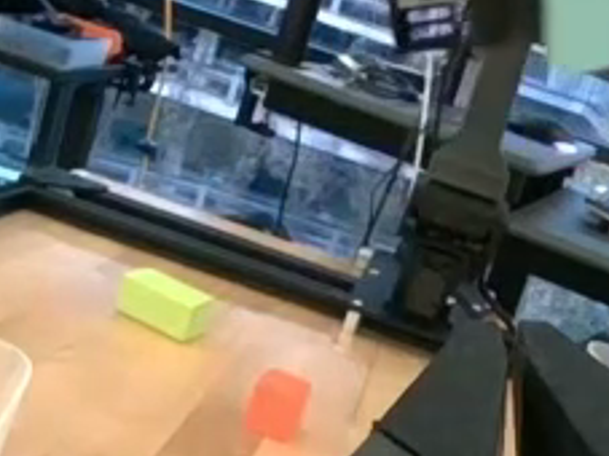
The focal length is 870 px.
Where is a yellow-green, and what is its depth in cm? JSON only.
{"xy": [170, 301], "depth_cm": 62.5}
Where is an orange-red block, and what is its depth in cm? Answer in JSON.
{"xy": [277, 403], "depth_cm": 54.0}
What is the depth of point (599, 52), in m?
0.374
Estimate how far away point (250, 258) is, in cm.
82.6
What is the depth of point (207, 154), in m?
3.483
